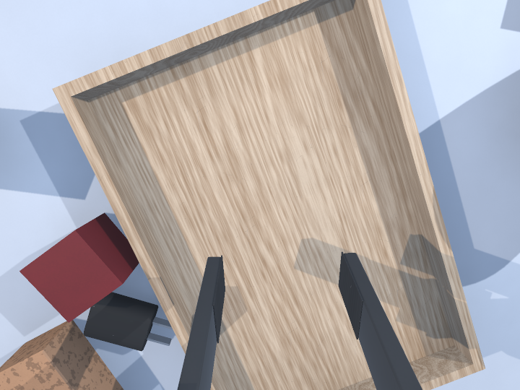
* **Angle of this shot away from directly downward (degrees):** 11°
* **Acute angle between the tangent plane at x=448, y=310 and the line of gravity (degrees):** 0°
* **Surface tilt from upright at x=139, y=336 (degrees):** 90°
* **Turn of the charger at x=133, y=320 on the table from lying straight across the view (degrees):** 20°
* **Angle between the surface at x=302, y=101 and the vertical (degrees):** 90°
